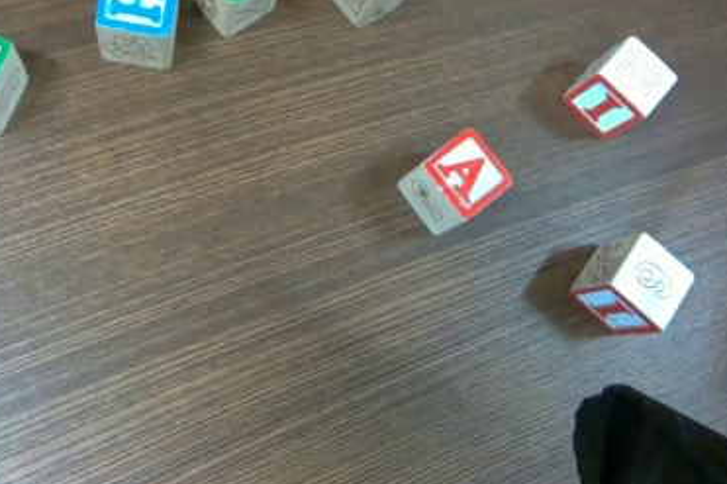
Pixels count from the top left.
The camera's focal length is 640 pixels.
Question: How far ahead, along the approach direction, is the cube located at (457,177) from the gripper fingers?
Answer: The forward offset of the cube located at (457,177) from the gripper's fingertips along the approach axis is 16 cm.

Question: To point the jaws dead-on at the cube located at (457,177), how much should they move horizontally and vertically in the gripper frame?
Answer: The alignment correction needed for the cube located at (457,177) in gripper coordinates is 7 cm to the right and 4 cm down.

